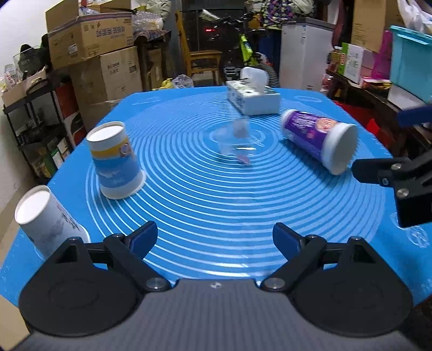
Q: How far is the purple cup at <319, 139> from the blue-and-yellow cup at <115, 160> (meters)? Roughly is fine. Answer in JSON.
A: {"estimate_m": 0.26}
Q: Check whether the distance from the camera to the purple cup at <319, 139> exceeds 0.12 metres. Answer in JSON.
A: {"estimate": true}
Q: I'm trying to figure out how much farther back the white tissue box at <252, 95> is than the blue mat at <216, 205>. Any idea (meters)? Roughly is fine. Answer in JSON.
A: {"estimate_m": 0.16}
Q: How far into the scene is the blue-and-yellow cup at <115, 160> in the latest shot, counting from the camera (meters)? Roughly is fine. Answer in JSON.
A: {"estimate_m": 0.21}
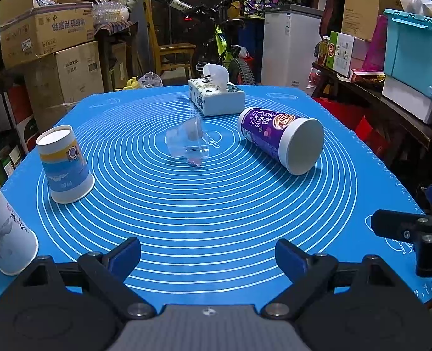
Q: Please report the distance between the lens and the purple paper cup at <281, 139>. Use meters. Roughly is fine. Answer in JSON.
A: {"estimate_m": 0.28}
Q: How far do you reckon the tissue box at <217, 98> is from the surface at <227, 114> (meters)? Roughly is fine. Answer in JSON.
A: {"estimate_m": 0.04}
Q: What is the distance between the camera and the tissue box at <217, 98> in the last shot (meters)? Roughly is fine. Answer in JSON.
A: {"estimate_m": 0.44}
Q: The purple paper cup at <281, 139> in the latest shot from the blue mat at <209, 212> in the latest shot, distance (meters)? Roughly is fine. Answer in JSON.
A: {"estimate_m": 0.12}
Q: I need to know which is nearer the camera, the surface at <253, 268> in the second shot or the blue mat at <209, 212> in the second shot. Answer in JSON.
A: {"estimate": "surface at <253, 268> in the second shot"}
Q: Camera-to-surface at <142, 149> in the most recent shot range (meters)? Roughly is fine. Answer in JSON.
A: {"estimate_m": 0.36}
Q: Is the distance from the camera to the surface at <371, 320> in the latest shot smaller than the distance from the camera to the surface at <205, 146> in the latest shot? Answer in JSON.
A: {"estimate": true}
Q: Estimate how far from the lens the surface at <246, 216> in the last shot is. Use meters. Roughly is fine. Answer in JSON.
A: {"estimate_m": 0.25}
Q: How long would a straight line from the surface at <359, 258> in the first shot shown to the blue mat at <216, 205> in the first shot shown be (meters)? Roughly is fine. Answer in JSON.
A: {"estimate_m": 0.17}
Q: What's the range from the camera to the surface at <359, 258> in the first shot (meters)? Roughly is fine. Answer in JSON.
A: {"estimate_m": 0.07}
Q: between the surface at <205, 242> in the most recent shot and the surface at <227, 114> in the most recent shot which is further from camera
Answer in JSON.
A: {"estimate": "surface at <227, 114> in the most recent shot"}
